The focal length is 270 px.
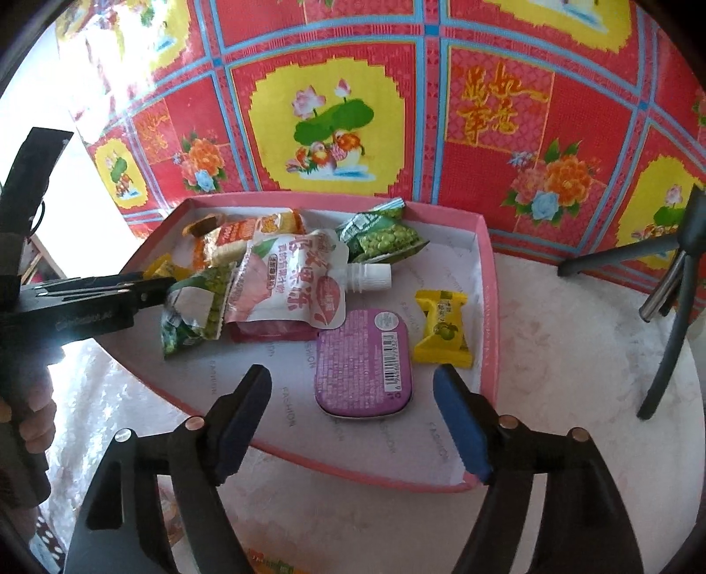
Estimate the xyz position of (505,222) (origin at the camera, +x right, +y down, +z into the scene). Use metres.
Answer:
(0.114, -0.055, 0.176)

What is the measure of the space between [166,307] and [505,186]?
23.6 cm

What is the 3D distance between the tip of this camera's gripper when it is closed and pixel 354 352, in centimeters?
0.9

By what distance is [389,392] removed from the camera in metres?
0.116

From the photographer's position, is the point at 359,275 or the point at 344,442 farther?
the point at 359,275

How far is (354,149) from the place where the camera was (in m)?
0.168

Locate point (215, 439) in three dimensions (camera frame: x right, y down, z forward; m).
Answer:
(-0.040, 0.042, 0.063)

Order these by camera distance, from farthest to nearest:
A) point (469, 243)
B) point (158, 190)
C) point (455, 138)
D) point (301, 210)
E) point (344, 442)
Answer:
1. point (158, 190)
2. point (301, 210)
3. point (469, 243)
4. point (455, 138)
5. point (344, 442)

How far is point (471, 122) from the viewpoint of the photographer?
0.129m

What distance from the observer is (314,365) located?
14.6 cm

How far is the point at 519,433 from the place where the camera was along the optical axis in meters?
0.062

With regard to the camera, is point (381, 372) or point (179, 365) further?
point (179, 365)

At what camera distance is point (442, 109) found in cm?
12.9

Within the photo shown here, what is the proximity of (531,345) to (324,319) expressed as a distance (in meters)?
0.129

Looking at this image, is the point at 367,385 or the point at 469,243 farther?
the point at 469,243

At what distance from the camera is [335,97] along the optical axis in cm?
13.9

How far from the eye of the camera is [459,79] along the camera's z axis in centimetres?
11.0

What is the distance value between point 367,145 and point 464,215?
82 millimetres

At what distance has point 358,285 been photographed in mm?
153

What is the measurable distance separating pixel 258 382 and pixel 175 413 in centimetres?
8.9

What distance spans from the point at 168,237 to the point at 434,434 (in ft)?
0.901

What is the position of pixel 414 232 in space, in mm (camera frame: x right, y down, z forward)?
(36, -38, 159)

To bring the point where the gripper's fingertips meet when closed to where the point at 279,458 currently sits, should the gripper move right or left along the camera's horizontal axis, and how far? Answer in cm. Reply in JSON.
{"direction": "left", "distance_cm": 3.9}

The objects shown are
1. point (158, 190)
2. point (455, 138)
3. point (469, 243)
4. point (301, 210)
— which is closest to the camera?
point (455, 138)

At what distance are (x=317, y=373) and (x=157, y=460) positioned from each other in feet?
0.284

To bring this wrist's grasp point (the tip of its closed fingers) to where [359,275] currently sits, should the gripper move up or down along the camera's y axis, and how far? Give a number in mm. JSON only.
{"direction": "up", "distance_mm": 48}

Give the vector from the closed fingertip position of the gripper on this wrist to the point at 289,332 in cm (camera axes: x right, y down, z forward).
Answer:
(-3.7, -1.6, 1.6)
